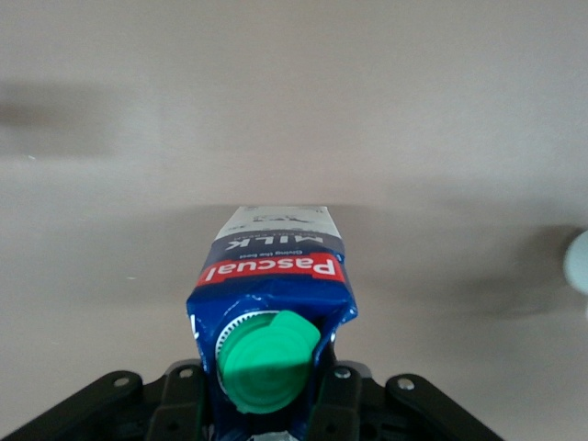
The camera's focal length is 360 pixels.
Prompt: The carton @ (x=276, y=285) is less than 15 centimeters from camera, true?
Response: yep

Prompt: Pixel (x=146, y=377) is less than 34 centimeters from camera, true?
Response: nope

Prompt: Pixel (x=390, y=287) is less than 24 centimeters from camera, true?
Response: nope

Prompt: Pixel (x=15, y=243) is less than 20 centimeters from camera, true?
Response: nope

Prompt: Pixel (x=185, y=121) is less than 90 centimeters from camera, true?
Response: yep

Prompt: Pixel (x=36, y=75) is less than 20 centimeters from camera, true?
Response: nope

